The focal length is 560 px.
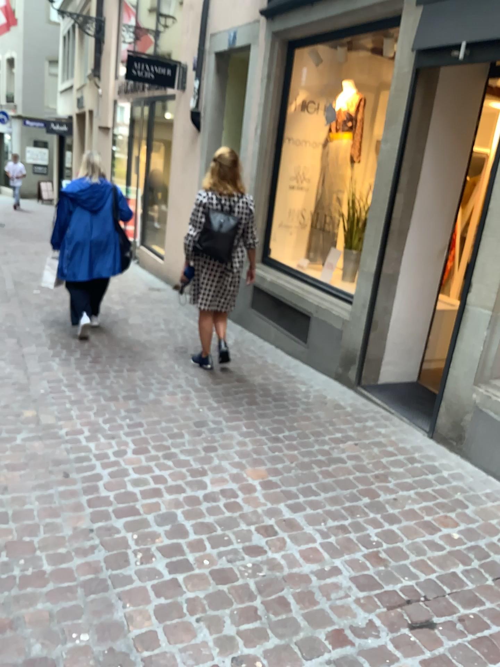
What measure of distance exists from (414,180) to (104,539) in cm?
284

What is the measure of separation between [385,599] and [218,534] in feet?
2.25

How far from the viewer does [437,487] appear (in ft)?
9.15

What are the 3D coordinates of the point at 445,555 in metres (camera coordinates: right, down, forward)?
(0.80, 0.93, 2.28)

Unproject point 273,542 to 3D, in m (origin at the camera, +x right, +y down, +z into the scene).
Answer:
(0.10, 0.87, 2.28)

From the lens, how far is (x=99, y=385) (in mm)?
3809

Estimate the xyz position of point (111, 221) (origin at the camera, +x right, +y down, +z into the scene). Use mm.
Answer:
(-1173, -896, 4805)

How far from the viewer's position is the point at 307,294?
465cm

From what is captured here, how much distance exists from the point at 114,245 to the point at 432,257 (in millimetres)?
2622

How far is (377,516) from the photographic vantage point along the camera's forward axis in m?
2.52

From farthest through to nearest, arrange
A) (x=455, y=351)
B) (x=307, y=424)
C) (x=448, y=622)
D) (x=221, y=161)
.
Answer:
(x=221, y=161) → (x=307, y=424) → (x=455, y=351) → (x=448, y=622)

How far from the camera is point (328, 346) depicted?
14.2 ft

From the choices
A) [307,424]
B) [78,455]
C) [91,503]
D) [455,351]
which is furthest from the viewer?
[307,424]

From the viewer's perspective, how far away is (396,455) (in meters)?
3.09

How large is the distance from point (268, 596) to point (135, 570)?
0.49m

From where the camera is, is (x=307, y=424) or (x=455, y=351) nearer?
(x=455, y=351)

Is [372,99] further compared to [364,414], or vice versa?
[372,99]

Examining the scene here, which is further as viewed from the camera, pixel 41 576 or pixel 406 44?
pixel 406 44

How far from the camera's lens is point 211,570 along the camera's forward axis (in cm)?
208

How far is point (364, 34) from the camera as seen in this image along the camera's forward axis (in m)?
4.07

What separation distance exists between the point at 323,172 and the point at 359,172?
50 cm

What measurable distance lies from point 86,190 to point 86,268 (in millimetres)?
650

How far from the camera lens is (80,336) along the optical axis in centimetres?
488
